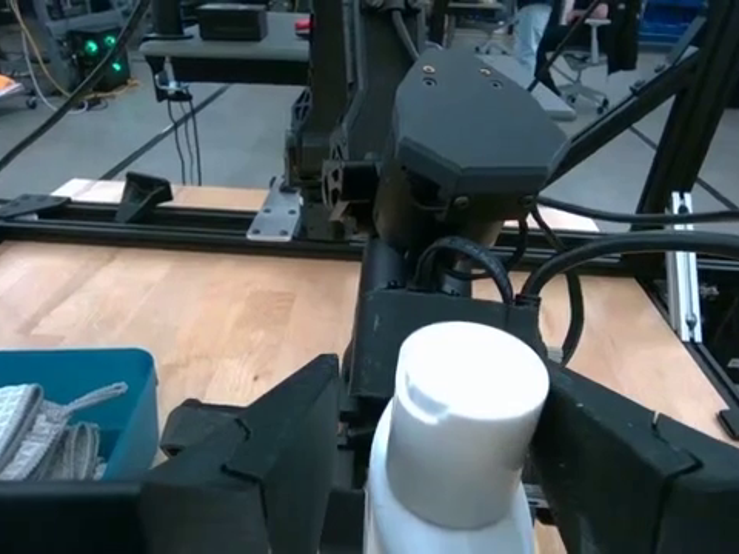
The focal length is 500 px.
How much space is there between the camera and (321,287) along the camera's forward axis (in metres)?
0.52

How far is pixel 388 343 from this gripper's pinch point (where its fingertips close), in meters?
0.04

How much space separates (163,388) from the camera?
390mm

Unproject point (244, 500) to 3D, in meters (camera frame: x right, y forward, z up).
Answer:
(-0.013, 0.052, -0.023)

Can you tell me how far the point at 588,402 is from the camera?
0.255 feet

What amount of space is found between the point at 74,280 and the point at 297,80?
550 millimetres

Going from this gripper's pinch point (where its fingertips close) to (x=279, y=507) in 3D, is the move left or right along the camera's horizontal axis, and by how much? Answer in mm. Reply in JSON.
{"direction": "left", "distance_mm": 24}

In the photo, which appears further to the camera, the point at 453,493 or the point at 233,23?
the point at 233,23

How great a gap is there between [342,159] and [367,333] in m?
0.13

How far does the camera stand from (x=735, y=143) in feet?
11.70

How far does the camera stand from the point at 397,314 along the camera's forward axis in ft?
0.51

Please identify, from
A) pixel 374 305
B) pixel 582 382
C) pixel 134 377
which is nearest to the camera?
pixel 582 382

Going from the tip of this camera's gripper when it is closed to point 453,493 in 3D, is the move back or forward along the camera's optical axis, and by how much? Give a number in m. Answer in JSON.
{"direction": "back", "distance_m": 0.022}

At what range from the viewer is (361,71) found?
0.27 m

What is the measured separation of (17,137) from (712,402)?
392.6cm

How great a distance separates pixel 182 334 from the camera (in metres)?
0.44

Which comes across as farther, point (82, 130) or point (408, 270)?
point (82, 130)

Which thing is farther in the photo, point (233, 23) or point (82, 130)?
point (82, 130)

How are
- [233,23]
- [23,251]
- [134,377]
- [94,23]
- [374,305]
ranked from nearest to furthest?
[374,305], [134,377], [23,251], [233,23], [94,23]

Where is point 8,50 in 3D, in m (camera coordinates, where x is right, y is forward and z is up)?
(-2.787, 3.881, 1.754)

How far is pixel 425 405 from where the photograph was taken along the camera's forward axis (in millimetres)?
84

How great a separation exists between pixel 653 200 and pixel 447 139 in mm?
437

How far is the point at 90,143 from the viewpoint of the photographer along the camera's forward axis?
10.444 ft

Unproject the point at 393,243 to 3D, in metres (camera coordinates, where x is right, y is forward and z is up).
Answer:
(0.010, 0.204, 0.013)

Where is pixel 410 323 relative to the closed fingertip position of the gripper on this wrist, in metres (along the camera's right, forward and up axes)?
(0.001, 0.044, 0.006)

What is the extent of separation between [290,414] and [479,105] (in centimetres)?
14.8

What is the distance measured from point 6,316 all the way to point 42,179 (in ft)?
9.04
